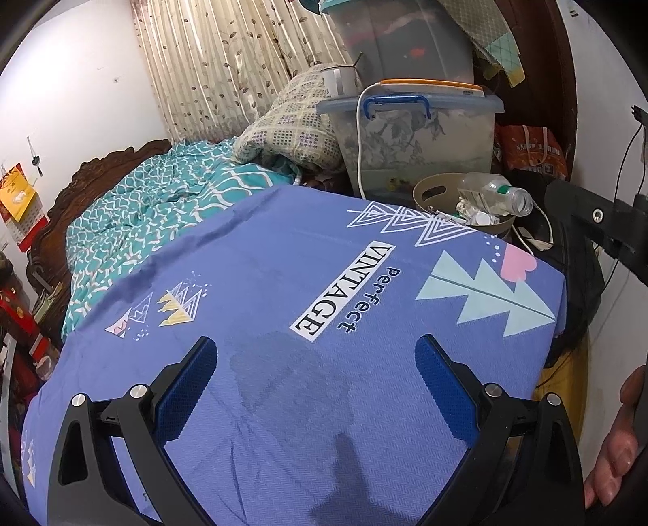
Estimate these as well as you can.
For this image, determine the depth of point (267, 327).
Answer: 27.6 cm
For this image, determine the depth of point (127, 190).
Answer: 143.3 cm
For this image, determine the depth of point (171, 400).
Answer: 6.6 cm
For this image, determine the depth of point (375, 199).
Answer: 66.7 cm
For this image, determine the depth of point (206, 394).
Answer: 22.3 cm
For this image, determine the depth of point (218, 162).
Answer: 100.1 cm
